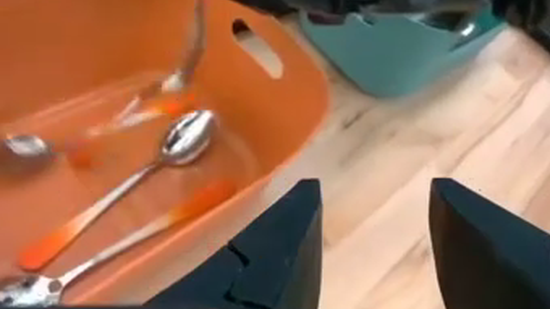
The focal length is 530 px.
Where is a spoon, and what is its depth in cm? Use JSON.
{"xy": [188, 136], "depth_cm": 41.3}
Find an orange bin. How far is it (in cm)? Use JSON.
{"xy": [26, 57], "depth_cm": 35.4}
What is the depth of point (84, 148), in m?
0.395
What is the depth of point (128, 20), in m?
0.401
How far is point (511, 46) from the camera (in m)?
0.705
